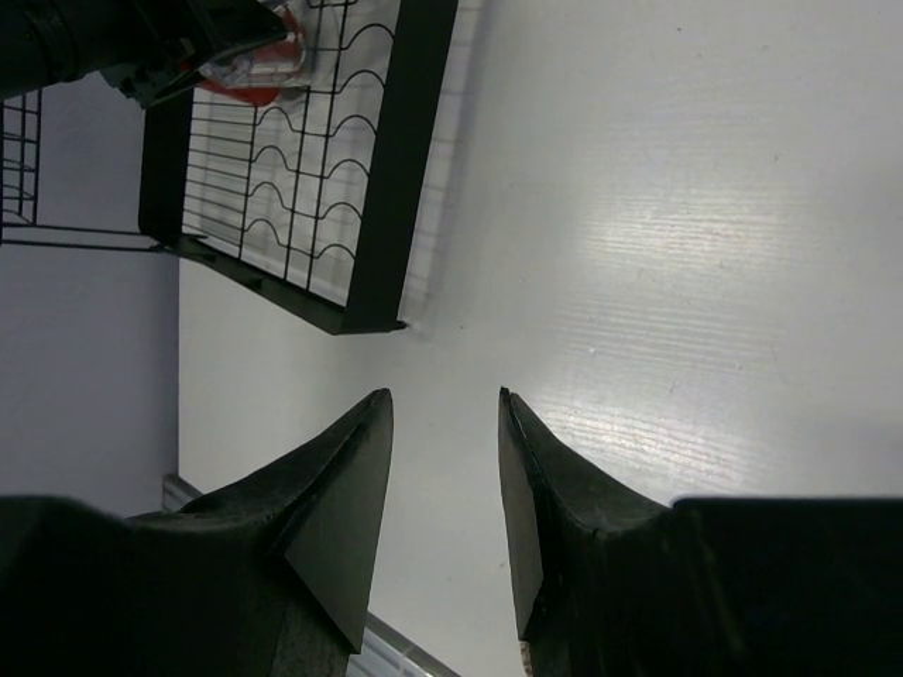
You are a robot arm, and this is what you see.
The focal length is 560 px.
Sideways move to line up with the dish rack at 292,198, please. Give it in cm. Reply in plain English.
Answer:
The lateral offset of the dish rack at 292,198 from the gripper fingertips is 15.7 cm left.
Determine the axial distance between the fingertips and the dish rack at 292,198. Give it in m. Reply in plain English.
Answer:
Along the gripper's pointing direction, the dish rack at 292,198 lies ahead of the fingertips by 0.347 m.
